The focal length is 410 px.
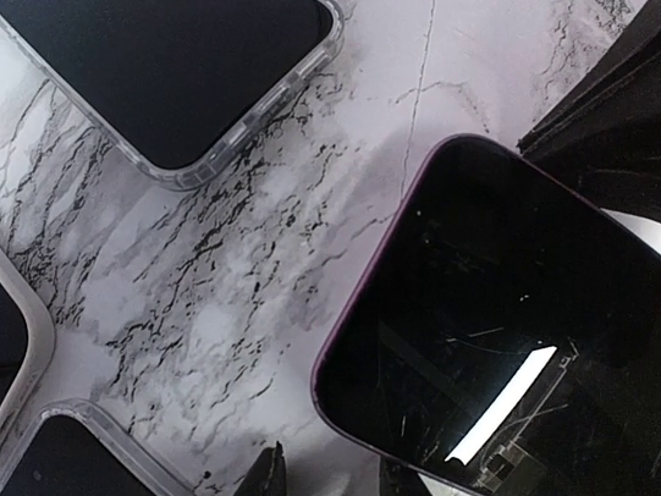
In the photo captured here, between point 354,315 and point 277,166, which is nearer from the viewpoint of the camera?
point 354,315

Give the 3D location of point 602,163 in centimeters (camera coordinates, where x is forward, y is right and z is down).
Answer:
(7.3, 5.8, -1.8)

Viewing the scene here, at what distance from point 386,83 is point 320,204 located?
1.66 inches

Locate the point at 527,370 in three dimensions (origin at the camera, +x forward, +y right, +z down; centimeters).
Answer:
(7.6, 4.1, 2.5)

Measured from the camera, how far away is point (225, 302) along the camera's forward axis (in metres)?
0.10

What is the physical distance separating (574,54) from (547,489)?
5.30 inches

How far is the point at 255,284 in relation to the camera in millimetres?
105

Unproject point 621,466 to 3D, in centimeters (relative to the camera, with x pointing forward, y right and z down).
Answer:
(7.2, 6.9, 5.2)

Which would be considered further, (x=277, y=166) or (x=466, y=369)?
(x=277, y=166)

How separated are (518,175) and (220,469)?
0.337 ft

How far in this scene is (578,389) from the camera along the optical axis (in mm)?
75

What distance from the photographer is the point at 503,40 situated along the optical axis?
4.62 inches

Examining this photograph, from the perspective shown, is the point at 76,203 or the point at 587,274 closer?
the point at 587,274

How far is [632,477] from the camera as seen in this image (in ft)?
0.23

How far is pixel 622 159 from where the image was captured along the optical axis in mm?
67

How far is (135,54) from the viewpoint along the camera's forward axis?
0.353 ft

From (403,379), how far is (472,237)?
3.2 centimetres

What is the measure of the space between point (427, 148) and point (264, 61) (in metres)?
0.05

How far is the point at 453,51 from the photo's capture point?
0.382 ft

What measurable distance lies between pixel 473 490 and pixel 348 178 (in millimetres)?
82

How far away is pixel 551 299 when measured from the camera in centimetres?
7.8
